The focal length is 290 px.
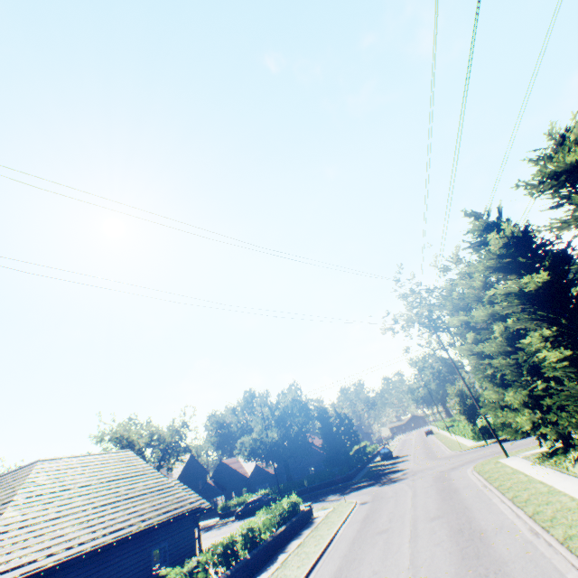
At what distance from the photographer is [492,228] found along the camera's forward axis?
534 inches

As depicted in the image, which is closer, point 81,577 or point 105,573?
point 81,577

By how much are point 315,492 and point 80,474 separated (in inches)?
1142

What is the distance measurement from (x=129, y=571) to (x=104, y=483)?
4.61m

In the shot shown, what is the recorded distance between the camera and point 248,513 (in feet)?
114

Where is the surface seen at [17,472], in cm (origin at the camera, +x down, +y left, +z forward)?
(945, 1396, 1487)

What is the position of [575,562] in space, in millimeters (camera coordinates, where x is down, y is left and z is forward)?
(6883, -7224, 7281)

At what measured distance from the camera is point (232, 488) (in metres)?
50.4

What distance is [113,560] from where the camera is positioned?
1171cm

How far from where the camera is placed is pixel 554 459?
53.6 ft

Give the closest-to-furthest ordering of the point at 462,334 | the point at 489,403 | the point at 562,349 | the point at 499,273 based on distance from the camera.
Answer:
the point at 562,349 → the point at 499,273 → the point at 489,403 → the point at 462,334

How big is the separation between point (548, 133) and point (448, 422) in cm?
6537

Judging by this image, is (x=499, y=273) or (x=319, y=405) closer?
(x=499, y=273)

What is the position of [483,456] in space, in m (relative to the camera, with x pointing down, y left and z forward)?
(14.13, -16.42, 24.38)

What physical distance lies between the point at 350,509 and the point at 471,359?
45.5 ft

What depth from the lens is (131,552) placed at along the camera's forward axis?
12.5m

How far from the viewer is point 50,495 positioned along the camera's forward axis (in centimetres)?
1288

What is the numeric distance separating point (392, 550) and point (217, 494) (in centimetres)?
4834

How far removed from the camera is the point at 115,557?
38.8 ft

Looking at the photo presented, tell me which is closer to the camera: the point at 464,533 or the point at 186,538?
the point at 464,533

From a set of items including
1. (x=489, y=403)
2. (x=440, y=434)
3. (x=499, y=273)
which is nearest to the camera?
(x=499, y=273)

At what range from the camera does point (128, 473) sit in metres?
17.0

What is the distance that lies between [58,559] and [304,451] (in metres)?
32.8
